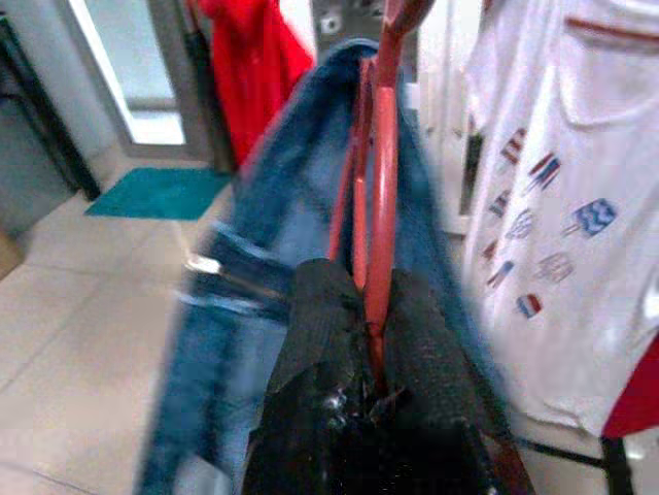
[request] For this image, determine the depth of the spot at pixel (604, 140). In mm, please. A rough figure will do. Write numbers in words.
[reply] four hundred thirty-nine millimetres
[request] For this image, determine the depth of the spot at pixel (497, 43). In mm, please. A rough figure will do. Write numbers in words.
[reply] five hundred twenty-six millimetres
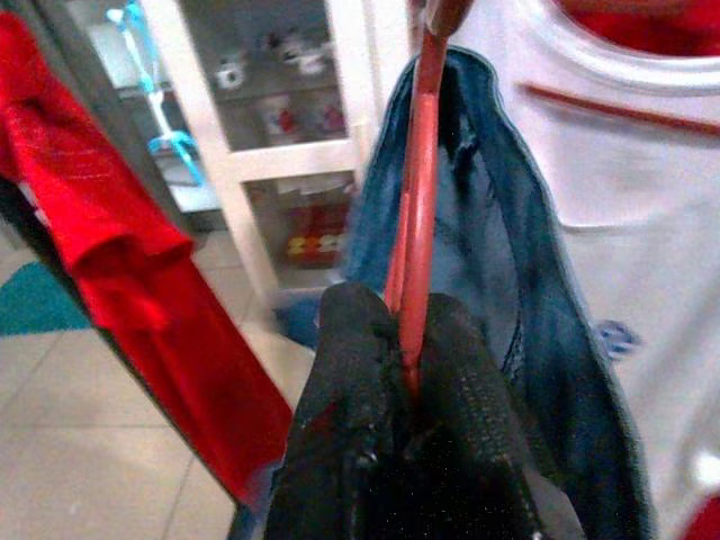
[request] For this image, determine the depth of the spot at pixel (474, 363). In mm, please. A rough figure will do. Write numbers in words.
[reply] sixty-five millimetres
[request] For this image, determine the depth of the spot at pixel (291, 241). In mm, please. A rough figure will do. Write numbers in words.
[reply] one thousand three millimetres
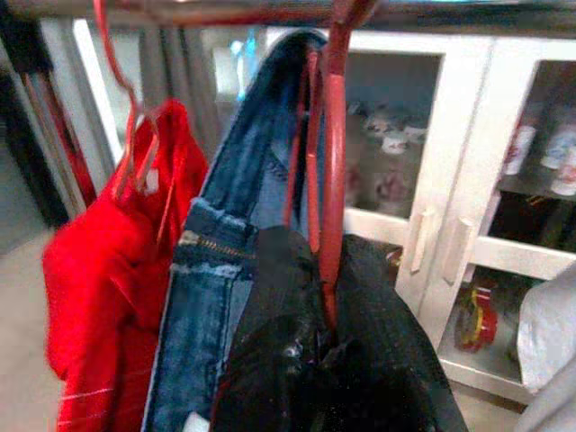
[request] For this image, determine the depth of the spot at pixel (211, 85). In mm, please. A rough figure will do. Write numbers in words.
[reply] one thousand eighty-two millimetres
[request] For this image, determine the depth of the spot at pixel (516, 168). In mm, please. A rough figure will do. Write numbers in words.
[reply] six hundred sixty-seven millimetres
